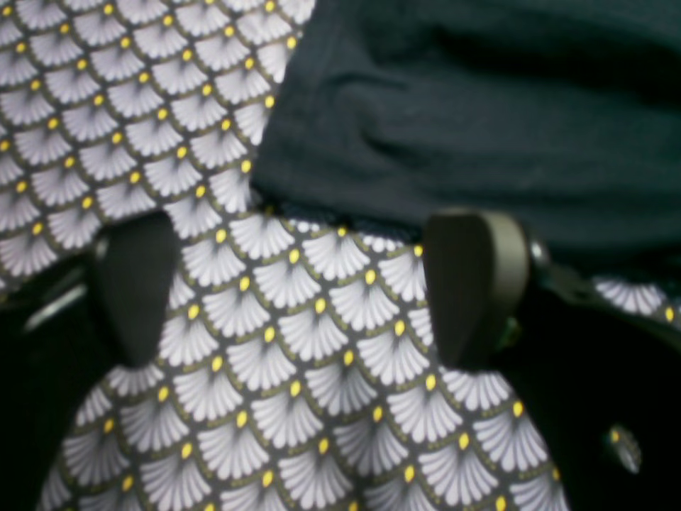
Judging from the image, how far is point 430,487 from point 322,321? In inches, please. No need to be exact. 3
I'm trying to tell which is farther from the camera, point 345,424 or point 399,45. point 399,45
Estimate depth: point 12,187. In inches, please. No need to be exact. 8
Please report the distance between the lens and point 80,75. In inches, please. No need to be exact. 8
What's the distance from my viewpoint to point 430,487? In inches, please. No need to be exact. 7
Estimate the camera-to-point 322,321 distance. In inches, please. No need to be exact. 7
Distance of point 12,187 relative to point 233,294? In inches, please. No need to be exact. 5
